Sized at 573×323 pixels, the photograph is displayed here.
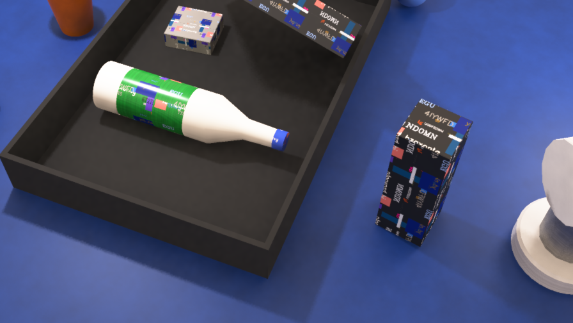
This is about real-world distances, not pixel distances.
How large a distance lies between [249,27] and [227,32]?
0.136 ft

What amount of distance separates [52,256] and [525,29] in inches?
35.13

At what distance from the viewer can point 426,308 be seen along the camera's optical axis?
0.945m

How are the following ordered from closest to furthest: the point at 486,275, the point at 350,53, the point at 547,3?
the point at 486,275 → the point at 350,53 → the point at 547,3

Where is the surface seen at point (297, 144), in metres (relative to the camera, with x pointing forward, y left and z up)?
(1.106, -0.016, 0.026)

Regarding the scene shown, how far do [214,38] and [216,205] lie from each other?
0.331 meters

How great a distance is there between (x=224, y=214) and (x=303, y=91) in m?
0.271

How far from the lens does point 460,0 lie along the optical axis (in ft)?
4.374

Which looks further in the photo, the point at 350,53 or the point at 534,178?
the point at 350,53

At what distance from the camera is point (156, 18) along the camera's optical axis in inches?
50.12

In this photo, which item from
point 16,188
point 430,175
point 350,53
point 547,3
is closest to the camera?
point 430,175

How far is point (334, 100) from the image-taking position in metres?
1.067

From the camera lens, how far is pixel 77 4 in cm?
118.1

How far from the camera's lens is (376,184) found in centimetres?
106.7

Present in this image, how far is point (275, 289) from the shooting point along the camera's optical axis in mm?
955

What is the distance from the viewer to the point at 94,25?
1.260 metres

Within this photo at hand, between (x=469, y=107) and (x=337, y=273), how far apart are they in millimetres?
385

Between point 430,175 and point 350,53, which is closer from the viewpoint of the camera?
point 430,175

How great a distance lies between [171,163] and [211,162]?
60 mm

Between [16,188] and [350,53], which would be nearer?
[16,188]

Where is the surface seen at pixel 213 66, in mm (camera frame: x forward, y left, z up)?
(1204, 122, 160)

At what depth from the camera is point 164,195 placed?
3.409 ft

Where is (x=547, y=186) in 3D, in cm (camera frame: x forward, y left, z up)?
(90.1, -32.9, -3.1)
